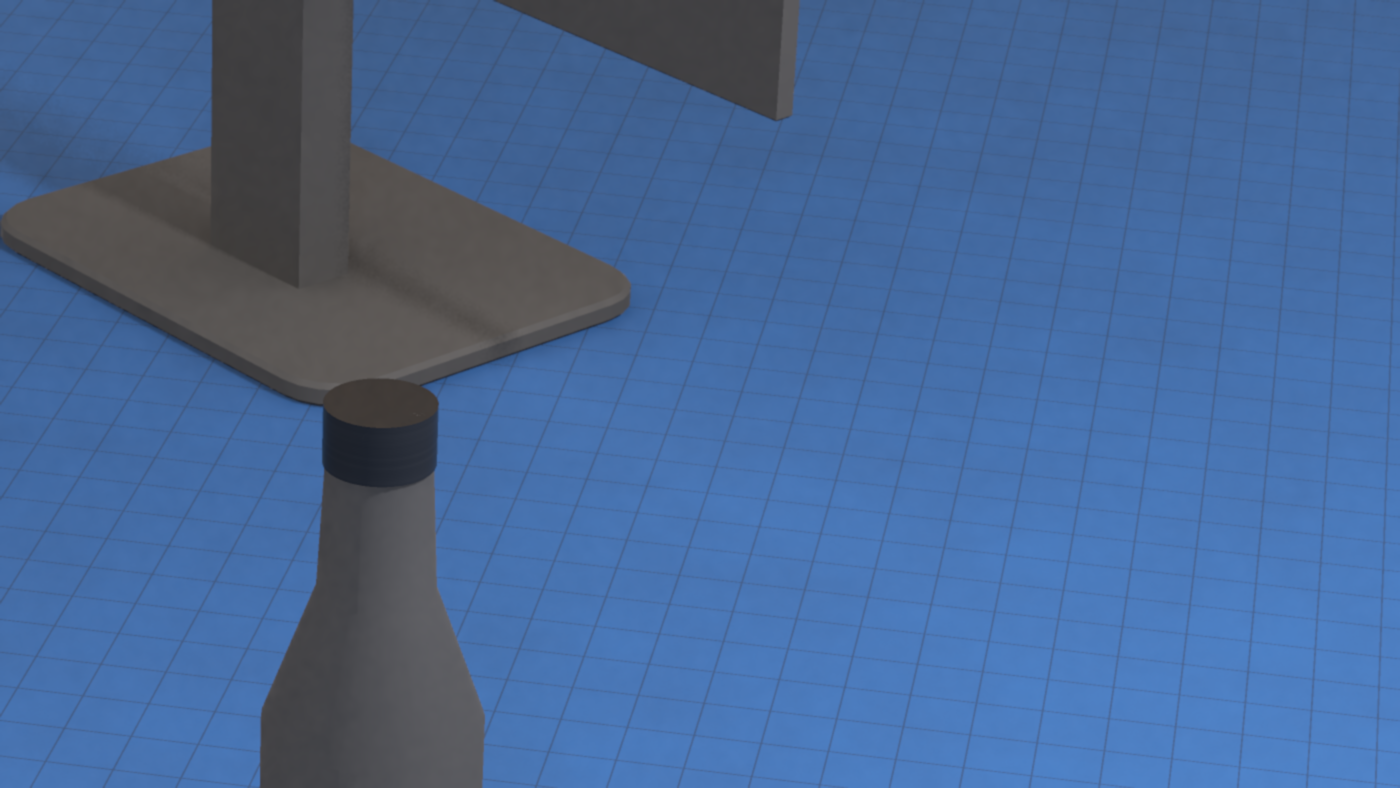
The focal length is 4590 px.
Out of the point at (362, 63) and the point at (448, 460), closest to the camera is the point at (448, 460).
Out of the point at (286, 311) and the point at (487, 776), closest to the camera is the point at (487, 776).
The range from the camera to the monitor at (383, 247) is 183 cm.
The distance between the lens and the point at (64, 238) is 183 cm.
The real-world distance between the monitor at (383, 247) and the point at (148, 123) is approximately 18 cm.
